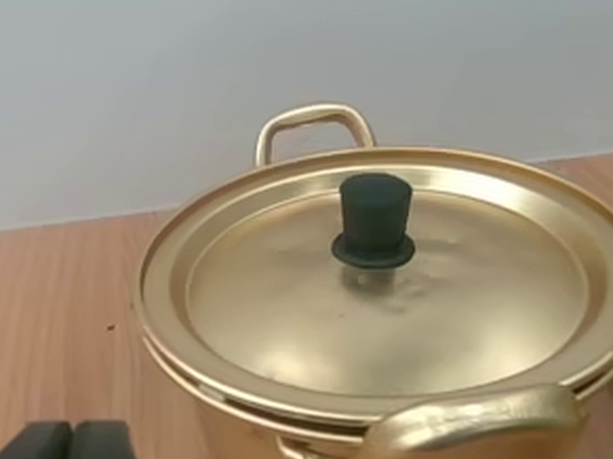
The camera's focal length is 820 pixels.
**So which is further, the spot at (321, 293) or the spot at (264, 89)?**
the spot at (264, 89)

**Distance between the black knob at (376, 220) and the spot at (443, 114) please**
around 0.230 meters

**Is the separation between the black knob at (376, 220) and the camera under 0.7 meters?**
yes

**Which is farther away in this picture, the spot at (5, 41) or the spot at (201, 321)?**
the spot at (5, 41)

